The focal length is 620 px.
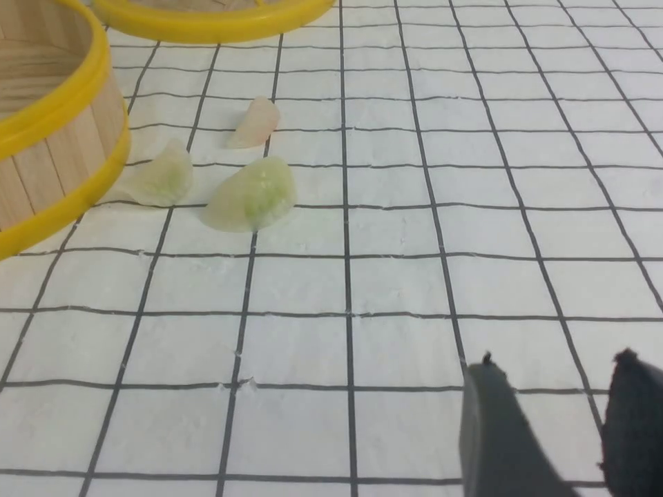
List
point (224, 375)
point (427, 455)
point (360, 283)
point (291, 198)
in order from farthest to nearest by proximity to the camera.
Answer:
point (291, 198) → point (360, 283) → point (224, 375) → point (427, 455)

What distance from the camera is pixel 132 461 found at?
23.1cm

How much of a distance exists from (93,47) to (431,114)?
0.696ft

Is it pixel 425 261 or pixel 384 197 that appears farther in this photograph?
pixel 384 197

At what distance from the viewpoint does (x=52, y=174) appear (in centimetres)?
31.6

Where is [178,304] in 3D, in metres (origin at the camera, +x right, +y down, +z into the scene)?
(-0.071, 0.026, 0.290)

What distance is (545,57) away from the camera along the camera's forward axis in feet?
1.581

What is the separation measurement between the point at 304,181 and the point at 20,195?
0.490 ft

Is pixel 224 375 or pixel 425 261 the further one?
pixel 425 261

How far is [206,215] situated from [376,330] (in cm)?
11.9

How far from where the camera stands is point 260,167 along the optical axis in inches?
13.17

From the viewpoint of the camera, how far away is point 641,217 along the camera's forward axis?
0.339 meters

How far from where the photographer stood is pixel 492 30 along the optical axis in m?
0.519

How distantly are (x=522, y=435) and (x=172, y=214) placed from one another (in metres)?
0.280

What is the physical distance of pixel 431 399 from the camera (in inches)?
9.94

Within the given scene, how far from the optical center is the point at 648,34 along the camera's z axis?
512 millimetres

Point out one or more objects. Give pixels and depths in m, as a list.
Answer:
- checked cloth [397,290]: 0.298 m

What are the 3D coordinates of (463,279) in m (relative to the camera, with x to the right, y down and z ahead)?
(0.063, 0.015, 0.303)
